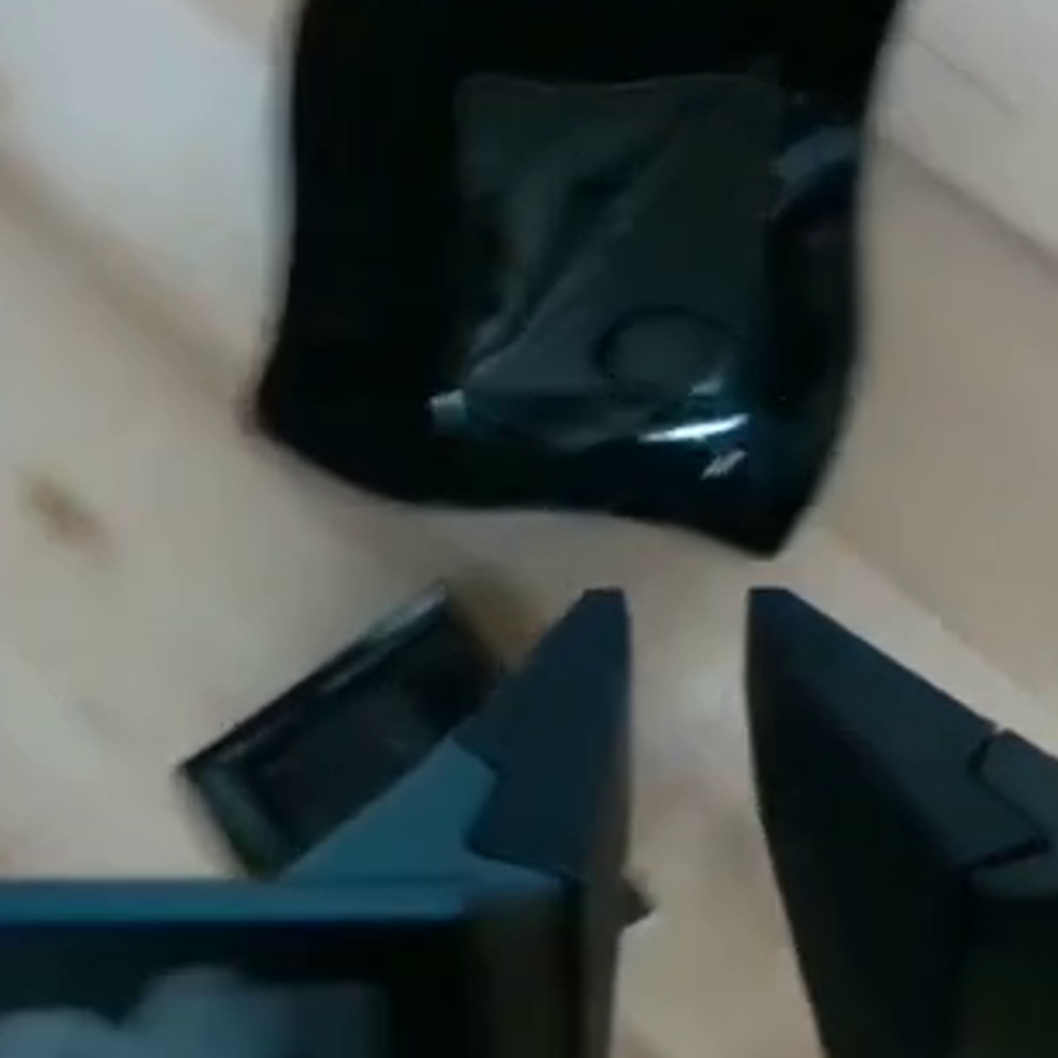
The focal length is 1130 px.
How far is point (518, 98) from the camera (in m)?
0.188
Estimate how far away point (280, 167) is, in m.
0.206
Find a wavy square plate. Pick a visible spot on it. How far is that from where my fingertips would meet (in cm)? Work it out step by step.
Where the fingertips would meet: at (716, 648), depth ≈ 10.9 cm
Wavy square plate: at (573, 208), depth ≈ 18.7 cm
Ahead = object depth − fingertip depth = 18.7 − 10.9 = 7.8 cm
Right of the fingertips ≈ -1.6 cm
Down from the fingertips ≈ -6.0 cm
Total distance = √(ahead² + right² + down²) = √(7.8² + (-1.6)² + (-6.0)²) = 10.0 cm
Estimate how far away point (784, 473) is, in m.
0.183
